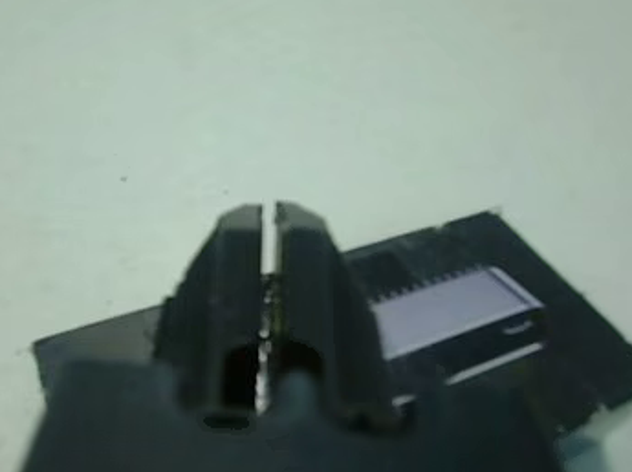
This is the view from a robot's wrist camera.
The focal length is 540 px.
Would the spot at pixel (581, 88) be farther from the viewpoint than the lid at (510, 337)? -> yep
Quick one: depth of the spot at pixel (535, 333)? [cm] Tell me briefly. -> In this image, the depth of the spot at pixel (535, 333) is roughly 10.0 cm.
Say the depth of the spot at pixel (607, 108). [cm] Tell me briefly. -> From the viewpoint of this photo, the spot at pixel (607, 108) is 18.8 cm away.
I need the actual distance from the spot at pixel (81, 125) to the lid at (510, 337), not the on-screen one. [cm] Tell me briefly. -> The straight-line distance between the spot at pixel (81, 125) and the lid at (510, 337) is 11.6 cm.
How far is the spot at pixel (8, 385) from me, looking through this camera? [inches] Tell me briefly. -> From where the picture was taken, the spot at pixel (8, 385) is about 3.7 in away.
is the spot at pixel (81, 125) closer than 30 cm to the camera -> yep
